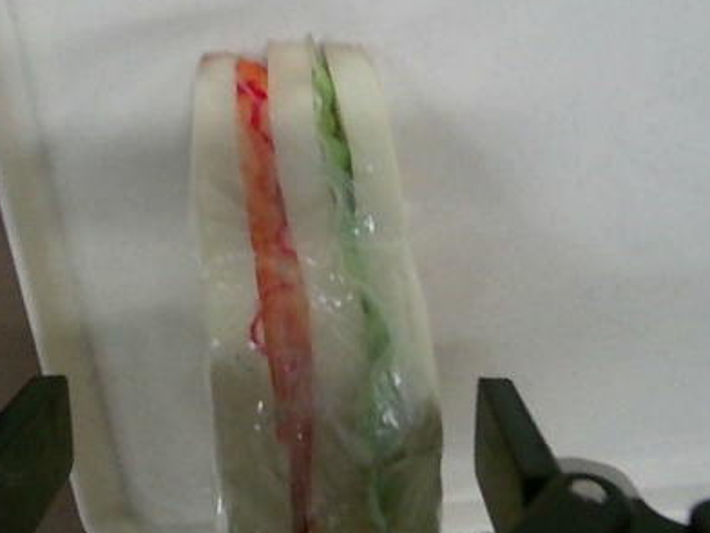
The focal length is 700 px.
Operator: Point to the wrapped sandwich.
Robot: (x=288, y=245)
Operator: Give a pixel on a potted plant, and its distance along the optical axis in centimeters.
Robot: not in frame
